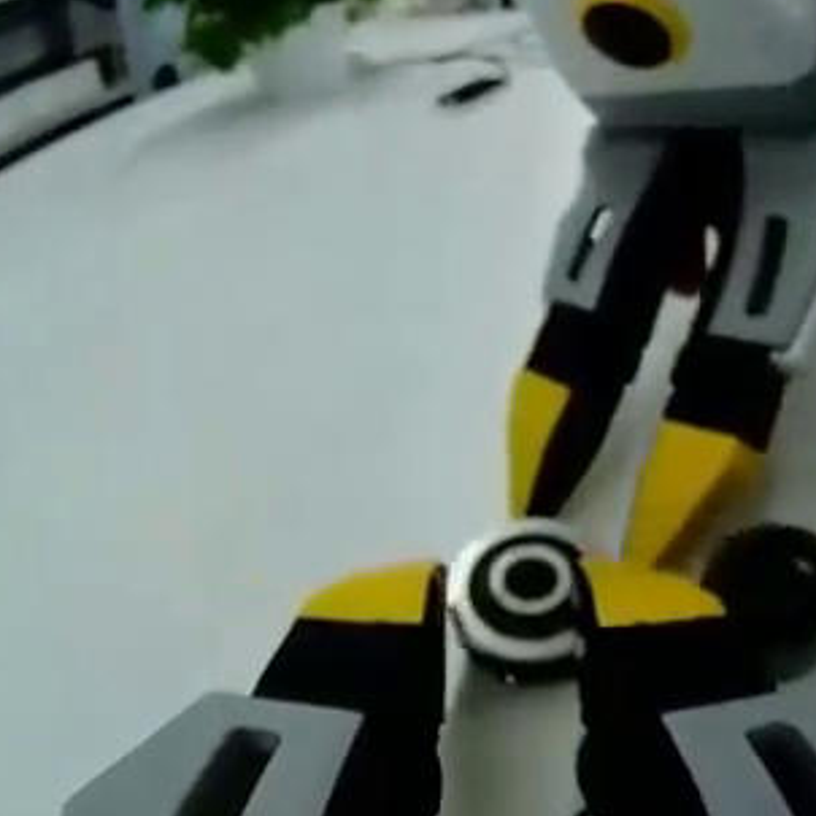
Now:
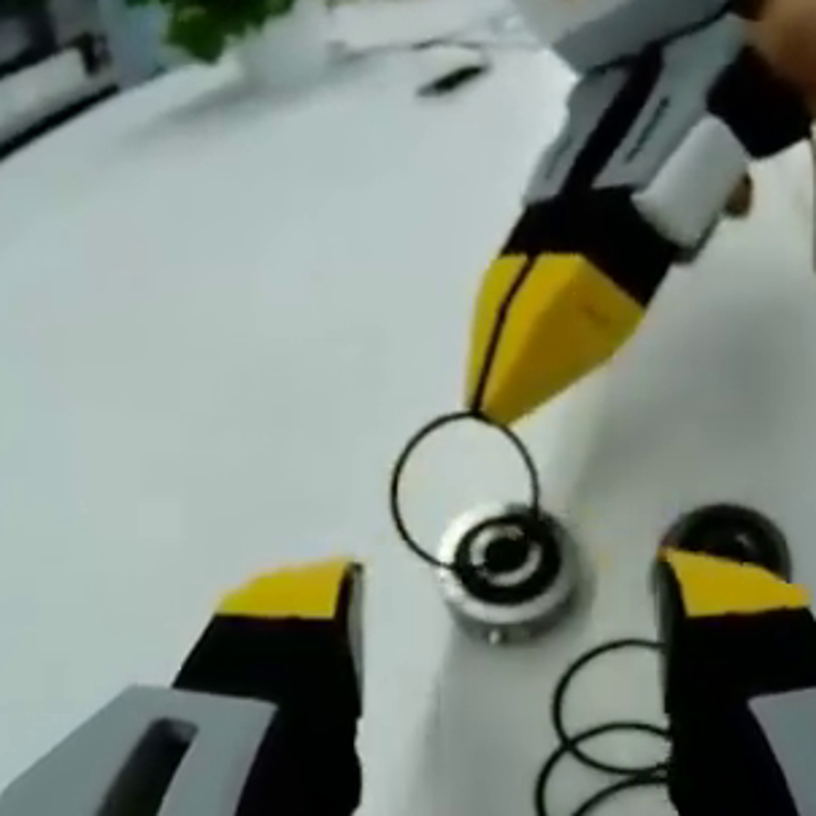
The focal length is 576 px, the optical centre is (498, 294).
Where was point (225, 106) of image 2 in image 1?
[244, 115]
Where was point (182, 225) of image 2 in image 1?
[190, 227]
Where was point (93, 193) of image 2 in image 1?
[102, 195]
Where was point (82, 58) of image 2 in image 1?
[99, 68]
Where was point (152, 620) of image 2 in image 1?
[129, 637]
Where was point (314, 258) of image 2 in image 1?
[326, 261]
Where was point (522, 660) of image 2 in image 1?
[546, 701]
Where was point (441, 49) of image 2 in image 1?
[460, 63]
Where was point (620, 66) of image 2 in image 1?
moved
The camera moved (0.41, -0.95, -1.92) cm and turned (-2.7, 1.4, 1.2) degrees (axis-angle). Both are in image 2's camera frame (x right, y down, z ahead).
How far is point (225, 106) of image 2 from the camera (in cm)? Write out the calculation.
In image 1: (244, 115)
Lens distortion: too large to triangulate
Depth ≈ 71.1 cm
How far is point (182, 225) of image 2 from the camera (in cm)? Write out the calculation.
In image 1: (190, 227)
Lens distortion: too large to triangulate
Depth ≈ 39.3 cm
